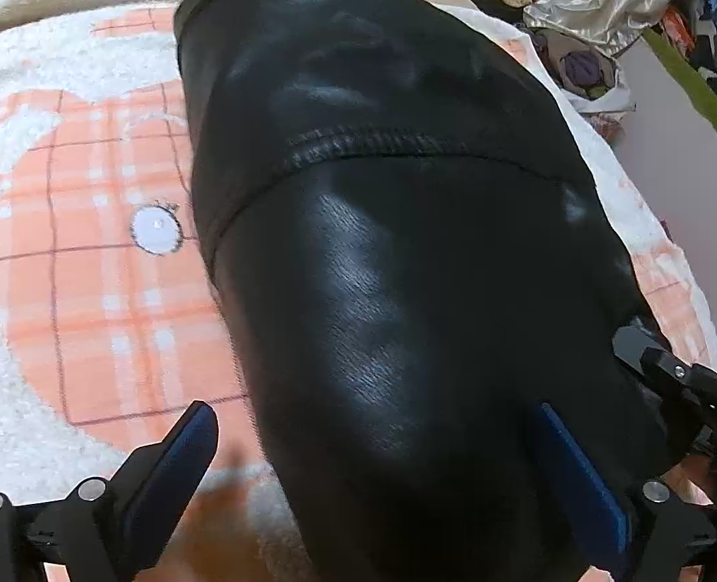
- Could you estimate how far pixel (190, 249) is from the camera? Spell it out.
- Eighteen centimetres.
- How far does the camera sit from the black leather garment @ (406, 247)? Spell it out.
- Ten centimetres.
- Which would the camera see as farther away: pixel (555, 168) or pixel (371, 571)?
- Pixel (555, 168).
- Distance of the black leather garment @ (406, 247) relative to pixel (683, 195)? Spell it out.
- One hundred seventy-one centimetres.
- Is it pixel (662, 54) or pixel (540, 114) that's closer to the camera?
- Pixel (540, 114).
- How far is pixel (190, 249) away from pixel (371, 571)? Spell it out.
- Sixteen centimetres.
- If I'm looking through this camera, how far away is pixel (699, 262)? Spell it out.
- One hundred sixteen centimetres.
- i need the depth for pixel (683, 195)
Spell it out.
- One hundred nineteen centimetres.
